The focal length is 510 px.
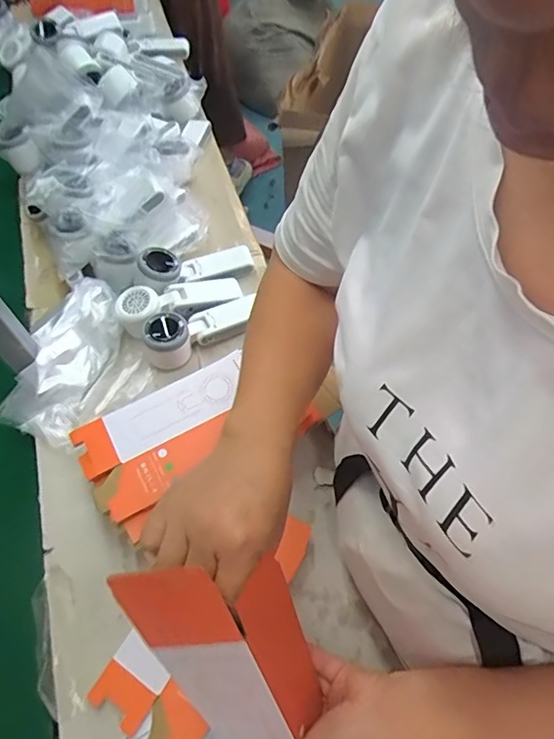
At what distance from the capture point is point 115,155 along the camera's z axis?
74.1 cm

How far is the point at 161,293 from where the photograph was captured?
2.199ft

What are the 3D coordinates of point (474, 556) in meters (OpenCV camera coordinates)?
(0.085, 0.080, 0.218)

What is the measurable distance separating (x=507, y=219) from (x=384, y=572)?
0.27 meters

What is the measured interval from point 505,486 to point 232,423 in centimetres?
19.7

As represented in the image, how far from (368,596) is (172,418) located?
0.27 m

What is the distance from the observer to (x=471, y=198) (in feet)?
0.71

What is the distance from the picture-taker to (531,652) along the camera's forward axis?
332mm

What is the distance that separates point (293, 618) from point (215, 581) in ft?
0.47

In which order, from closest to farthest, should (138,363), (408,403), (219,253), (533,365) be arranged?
(533,365) < (408,403) < (138,363) < (219,253)

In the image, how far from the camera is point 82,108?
2.545ft

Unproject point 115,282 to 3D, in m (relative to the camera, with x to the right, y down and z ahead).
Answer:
(-0.225, -0.121, 0.705)

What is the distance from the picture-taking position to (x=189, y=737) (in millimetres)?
446

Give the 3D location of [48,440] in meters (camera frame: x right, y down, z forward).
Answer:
(-0.268, 0.083, 0.593)

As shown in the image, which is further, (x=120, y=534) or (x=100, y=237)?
(x=100, y=237)

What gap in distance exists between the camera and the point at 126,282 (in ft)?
2.34

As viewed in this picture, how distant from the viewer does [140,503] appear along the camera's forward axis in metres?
0.51

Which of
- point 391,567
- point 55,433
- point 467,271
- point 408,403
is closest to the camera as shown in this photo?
point 467,271

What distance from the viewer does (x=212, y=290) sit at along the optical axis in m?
0.69

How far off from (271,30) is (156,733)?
223.8 cm

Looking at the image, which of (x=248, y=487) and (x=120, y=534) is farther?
(x=120, y=534)

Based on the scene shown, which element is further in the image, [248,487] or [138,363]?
[138,363]

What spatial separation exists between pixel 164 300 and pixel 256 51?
1.90m
